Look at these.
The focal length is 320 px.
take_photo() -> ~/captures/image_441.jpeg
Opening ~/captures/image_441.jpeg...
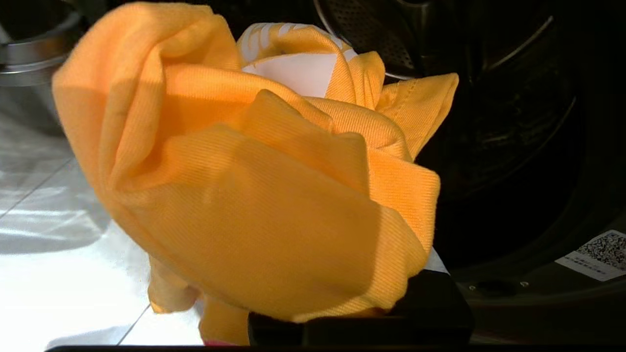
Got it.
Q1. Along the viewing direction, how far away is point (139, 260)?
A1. 67.0 centimetres

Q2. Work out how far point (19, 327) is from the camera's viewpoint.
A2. 57.0 centimetres

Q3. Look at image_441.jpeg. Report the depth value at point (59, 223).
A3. 64.1 centimetres

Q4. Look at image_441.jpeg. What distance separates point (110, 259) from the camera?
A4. 65.3 centimetres

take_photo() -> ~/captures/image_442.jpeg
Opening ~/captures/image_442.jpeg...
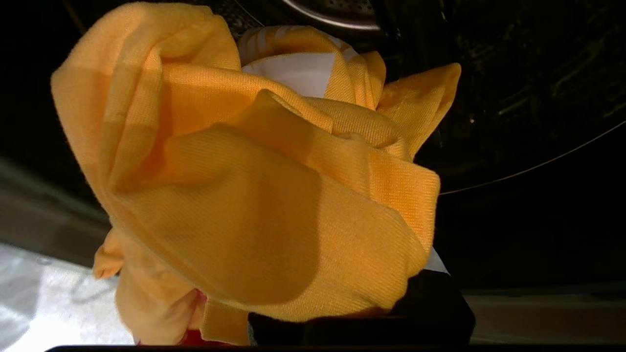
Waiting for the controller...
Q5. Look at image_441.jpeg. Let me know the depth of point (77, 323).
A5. 59.9 centimetres

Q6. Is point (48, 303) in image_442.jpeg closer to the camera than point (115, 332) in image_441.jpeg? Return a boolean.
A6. True

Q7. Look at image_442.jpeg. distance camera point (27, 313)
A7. 47.8 centimetres

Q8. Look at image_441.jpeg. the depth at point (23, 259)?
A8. 60.3 centimetres

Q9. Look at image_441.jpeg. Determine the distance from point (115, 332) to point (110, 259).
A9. 14.4 centimetres

